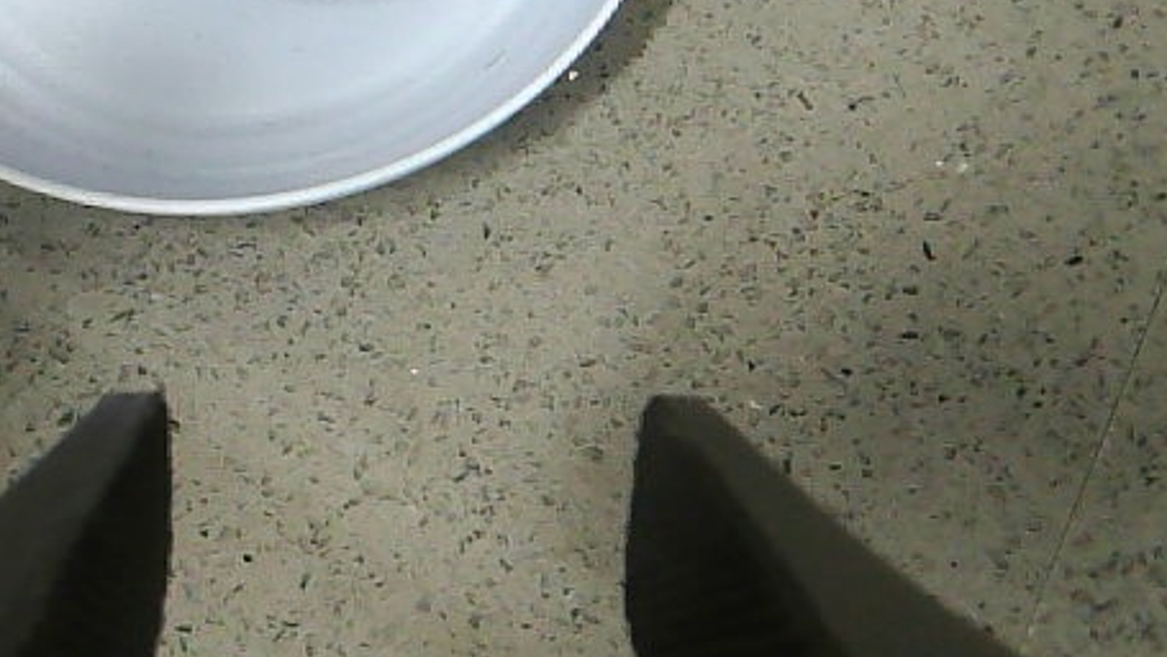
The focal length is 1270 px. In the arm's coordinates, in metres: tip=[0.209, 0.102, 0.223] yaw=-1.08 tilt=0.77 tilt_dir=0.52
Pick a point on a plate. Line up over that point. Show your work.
Plate: pixel (93, 68)
Going straight down, the gripper lands at: (407, 608)
Gap right in the image ≈ -0.076 m
Gap up in the image ≈ 0.120 m
Image right, in the arm's axes = (cos(yaw), sin(yaw)) = (cos(-1.08), sin(-1.08)) = (0.471, -0.882)
Image up, in the arm's axes = (-sin(yaw), cos(yaw)) = (0.882, 0.471)
Move = gap right · image right + gap up · image up = -0.076 · (0.471, -0.882) + 0.120 · (0.882, 0.471) = (0.070, 0.124) m
Target = tip + move = (0.209, 0.102) + (0.070, 0.124) = (0.279, 0.226) m
Distance to move = √(0.070² + 0.124²) = 0.142 m
Lined up already (within 0.02 m)? 0.142 ≥ 0.02, so no
